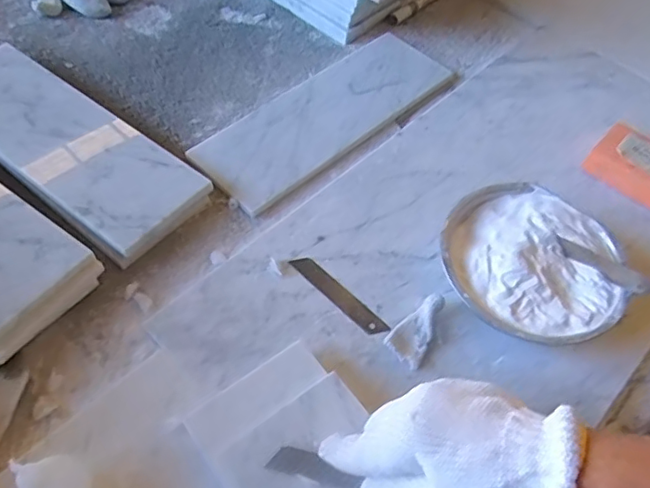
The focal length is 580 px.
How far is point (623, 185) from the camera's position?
56.2 centimetres

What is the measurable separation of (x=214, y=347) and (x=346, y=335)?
0.10m

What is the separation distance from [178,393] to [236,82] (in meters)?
0.36

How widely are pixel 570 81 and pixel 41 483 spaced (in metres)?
0.65

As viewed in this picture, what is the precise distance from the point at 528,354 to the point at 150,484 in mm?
300

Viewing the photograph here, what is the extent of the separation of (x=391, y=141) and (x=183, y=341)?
0.29 m

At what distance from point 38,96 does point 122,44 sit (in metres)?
0.14

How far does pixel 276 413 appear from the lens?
1.285 ft

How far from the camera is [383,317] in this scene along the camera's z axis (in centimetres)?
47.3

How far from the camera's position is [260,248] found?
499 millimetres

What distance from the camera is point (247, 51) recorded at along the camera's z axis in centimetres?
66.9

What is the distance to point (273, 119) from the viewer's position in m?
0.59

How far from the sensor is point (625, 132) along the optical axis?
0.57 metres

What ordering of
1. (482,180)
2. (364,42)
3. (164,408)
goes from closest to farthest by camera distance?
1. (164,408)
2. (482,180)
3. (364,42)

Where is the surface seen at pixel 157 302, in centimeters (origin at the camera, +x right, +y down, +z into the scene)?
(-13.7, 4.8, 47.1)

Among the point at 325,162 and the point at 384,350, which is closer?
the point at 384,350

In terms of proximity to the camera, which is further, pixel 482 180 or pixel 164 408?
pixel 482 180

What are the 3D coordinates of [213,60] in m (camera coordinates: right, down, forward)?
(-0.127, -0.209, 0.656)

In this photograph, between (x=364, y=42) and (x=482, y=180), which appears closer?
(x=482, y=180)

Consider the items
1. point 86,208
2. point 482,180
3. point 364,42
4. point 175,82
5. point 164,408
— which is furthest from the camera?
point 364,42

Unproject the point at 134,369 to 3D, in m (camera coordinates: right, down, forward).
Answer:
(-0.144, 0.095, 0.435)

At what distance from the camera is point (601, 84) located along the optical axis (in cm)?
66.6

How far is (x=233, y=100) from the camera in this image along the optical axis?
0.62 m
